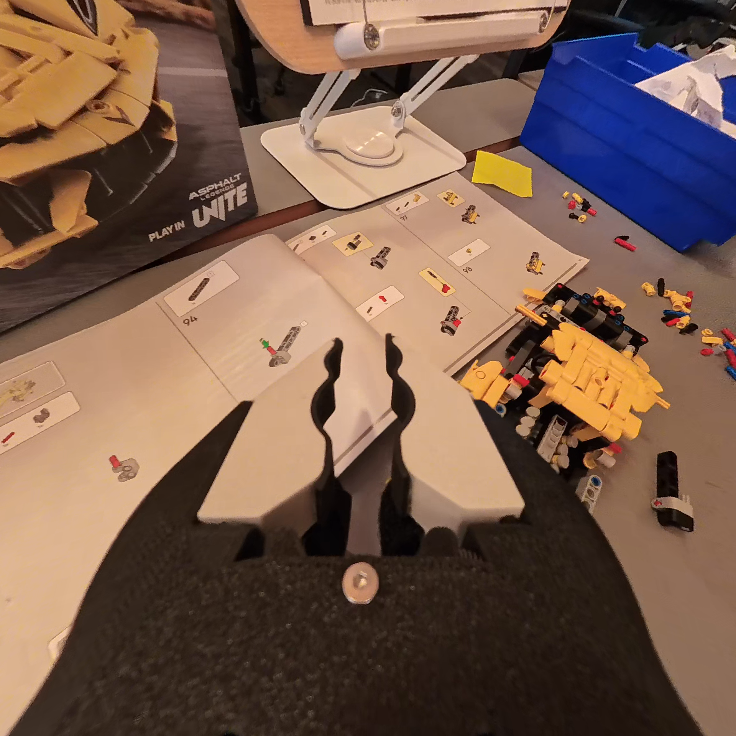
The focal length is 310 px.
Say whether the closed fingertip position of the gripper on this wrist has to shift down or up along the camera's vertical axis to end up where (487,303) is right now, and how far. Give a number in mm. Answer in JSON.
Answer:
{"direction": "up", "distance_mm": 45}

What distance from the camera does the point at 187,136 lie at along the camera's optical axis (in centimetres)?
21.9

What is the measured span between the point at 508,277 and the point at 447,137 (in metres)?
0.267

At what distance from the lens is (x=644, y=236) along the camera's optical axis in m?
0.377

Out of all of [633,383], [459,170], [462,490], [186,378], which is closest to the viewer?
[462,490]

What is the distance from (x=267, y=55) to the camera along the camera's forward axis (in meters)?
1.884

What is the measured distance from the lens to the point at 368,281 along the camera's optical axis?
0.896 feet

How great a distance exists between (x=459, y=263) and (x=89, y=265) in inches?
12.04

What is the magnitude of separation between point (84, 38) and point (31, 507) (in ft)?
0.813

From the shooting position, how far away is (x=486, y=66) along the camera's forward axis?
2326mm

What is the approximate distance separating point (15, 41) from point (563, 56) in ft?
1.639

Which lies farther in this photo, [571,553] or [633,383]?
[633,383]

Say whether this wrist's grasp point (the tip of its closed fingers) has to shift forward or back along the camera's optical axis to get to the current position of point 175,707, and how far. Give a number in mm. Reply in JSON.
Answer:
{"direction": "back", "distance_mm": 114}

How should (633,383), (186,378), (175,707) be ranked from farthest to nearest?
1. (186,378)
2. (633,383)
3. (175,707)

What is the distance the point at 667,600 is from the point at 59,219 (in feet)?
1.460

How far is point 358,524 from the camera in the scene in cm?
18.6

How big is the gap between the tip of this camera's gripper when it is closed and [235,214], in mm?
220

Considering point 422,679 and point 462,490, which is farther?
point 462,490

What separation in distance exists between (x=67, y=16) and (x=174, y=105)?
0.055 meters

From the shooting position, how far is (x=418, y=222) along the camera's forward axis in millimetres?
331

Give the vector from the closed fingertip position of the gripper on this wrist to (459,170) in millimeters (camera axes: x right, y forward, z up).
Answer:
(118, 245, 241)

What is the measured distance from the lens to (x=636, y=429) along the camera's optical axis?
168mm

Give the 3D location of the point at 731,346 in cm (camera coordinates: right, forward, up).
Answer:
(34.9, 29.7, 2.1)

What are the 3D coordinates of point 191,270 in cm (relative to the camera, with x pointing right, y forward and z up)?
(-14.9, 26.1, 8.2)

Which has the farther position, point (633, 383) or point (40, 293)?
point (40, 293)

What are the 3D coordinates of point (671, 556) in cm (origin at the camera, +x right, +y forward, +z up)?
(19.8, 20.1, -12.3)

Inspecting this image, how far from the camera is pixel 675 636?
180 millimetres
